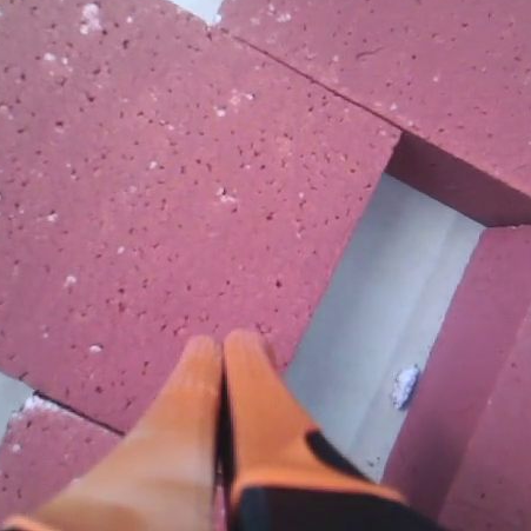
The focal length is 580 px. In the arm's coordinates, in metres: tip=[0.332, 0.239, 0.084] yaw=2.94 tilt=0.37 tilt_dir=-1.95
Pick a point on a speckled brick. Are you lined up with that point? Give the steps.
Speckled brick: pixel (98, 183)
Where the gripper would land: (211, 334)
Gap right in the image ≈ -0.034 m
Gap up in the image ≈ 0.044 m
Image right, in the arm's axes = (cos(yaw), sin(yaw)) = (cos(2.94), sin(2.94)) = (-0.980, 0.200)
Image up, in the arm's axes = (-sin(yaw), cos(yaw)) = (-0.200, -0.980)
Move = gap right × image right + gap up × image up = -0.034 × (-0.980, 0.200) + 0.044 × (-0.200, -0.980) = (0.025, -0.050) m
Goal = tip + move = (0.332, 0.239) + (0.025, -0.050) = (0.357, 0.189) m
Distance to move = √(0.025² + (-0.050)²) = 0.056 m
Lined up (within 0.02 m)? 0.056 ≥ 0.02, so no
